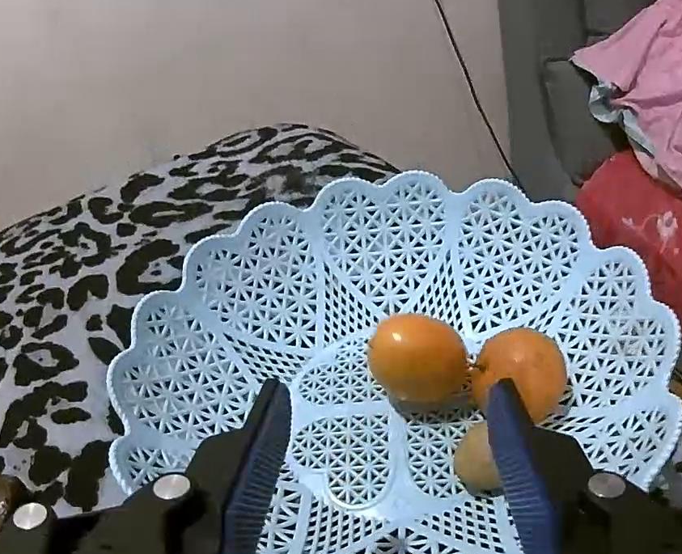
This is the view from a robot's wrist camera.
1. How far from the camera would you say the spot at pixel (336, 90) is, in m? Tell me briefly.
The distance between the lens and the spot at pixel (336, 90) is 1.163 meters.
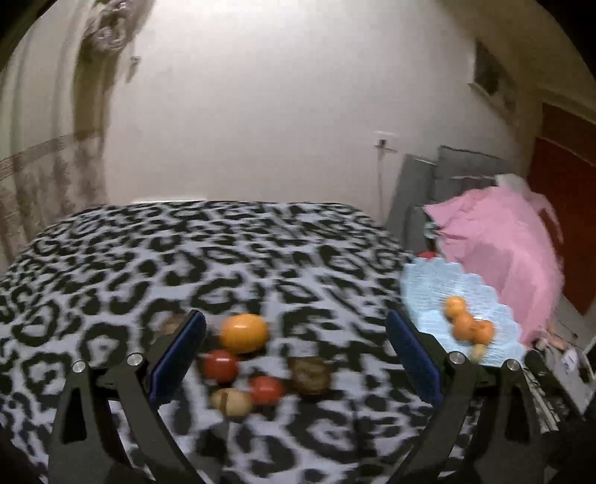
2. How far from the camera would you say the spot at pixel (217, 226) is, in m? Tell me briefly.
The distance between the lens and the spot at pixel (217, 226) is 0.372 meters.
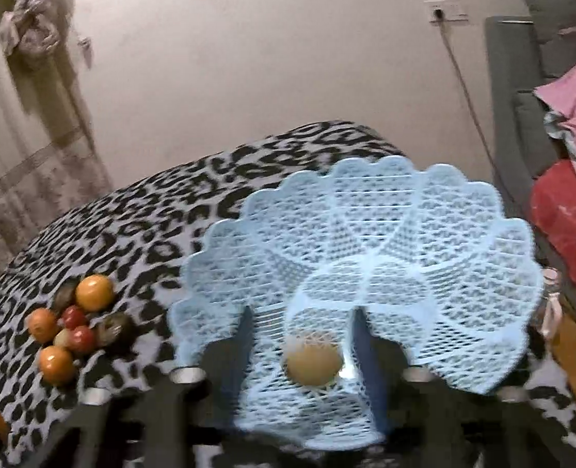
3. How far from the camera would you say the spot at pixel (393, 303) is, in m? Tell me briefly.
The distance between the lens and the spot at pixel (393, 303) is 0.200 meters.
